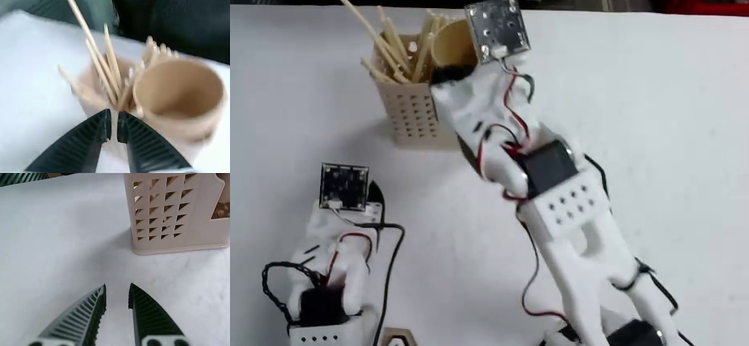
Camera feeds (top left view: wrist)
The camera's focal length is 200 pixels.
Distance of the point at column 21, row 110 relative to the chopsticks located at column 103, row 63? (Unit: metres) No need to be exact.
about 0.23 metres

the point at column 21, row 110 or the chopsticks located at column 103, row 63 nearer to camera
the chopsticks located at column 103, row 63

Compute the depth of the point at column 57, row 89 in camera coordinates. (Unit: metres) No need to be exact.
about 0.43 metres

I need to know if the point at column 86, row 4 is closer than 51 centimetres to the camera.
no

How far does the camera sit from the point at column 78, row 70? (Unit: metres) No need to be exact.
about 0.45 metres

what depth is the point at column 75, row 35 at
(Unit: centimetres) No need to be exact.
about 53 centimetres

